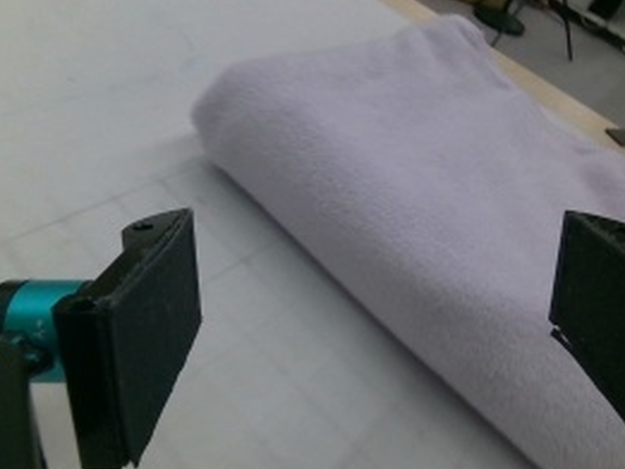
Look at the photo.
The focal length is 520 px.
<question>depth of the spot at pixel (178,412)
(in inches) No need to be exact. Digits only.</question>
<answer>6</answer>
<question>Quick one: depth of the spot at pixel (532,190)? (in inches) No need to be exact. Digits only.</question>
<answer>9</answer>
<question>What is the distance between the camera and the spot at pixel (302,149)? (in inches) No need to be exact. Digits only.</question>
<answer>7</answer>
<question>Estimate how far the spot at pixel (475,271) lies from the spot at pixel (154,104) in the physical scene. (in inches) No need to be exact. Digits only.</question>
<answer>6</answer>
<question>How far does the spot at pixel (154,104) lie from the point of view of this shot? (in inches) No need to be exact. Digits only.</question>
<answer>9</answer>
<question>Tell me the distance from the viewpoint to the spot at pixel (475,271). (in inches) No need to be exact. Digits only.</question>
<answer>6</answer>
